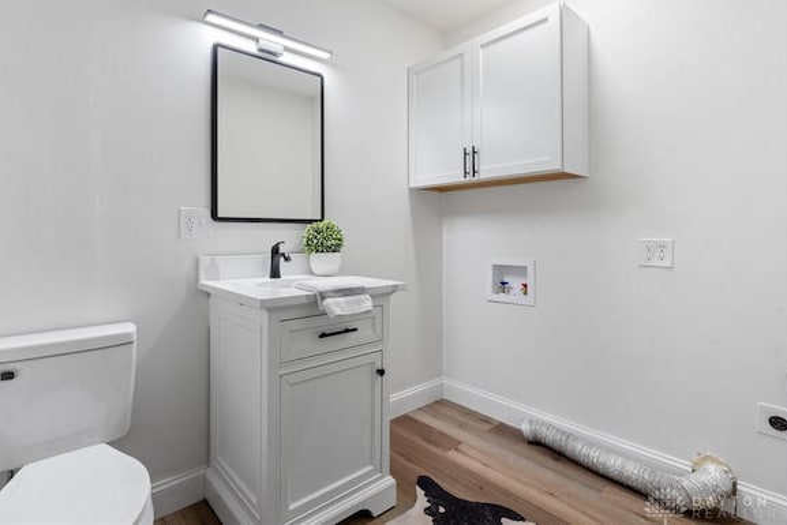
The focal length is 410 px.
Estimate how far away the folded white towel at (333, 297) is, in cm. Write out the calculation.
Edges: (295, 288), (365, 285)
Real span: about 25.3 cm
Span in the image = sqrt((365 - 295)^2 + (288 - 285)^2) = 70 px
Distance from the camera = focal length * real span / span in the image = 410 * 25.3 / 70 = 148.2 cm
